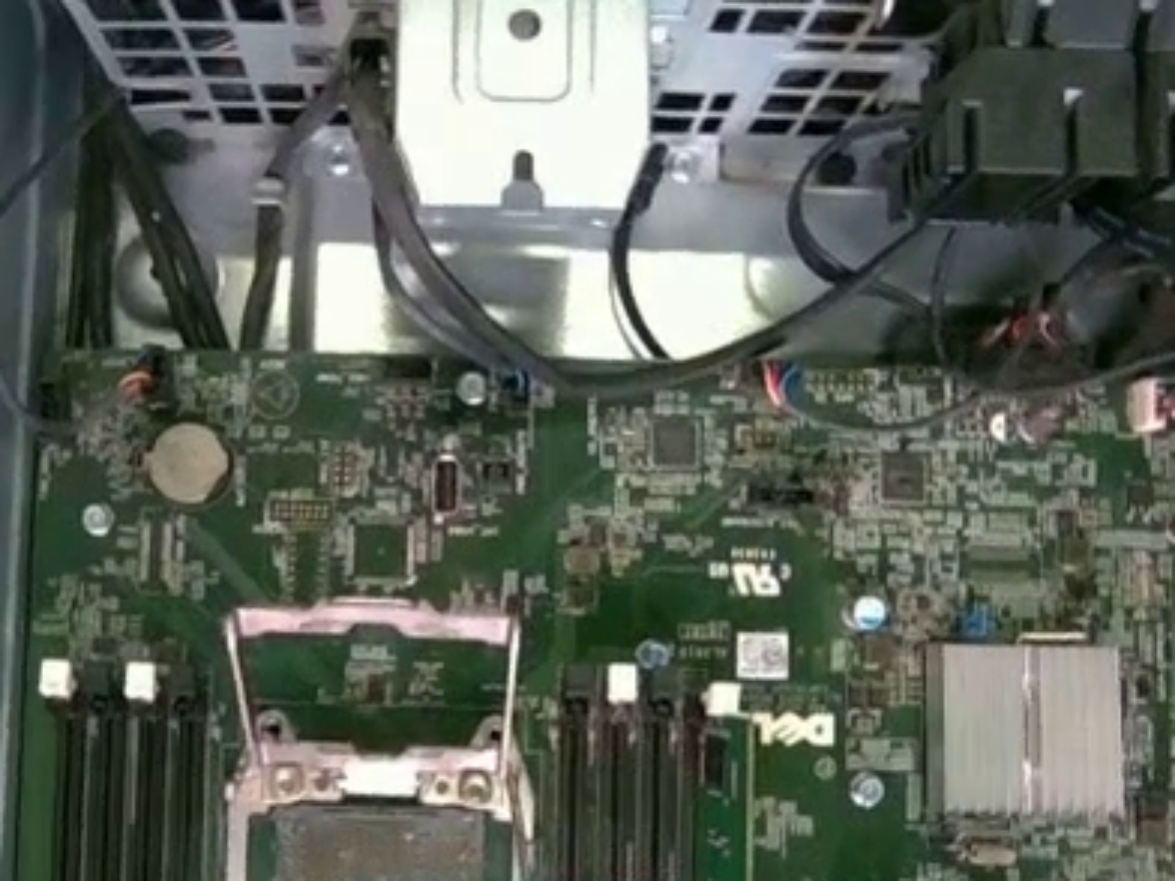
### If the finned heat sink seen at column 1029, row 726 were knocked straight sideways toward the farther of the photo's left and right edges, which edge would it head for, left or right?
Left

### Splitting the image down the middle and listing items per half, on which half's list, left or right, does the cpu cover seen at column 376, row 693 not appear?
Right

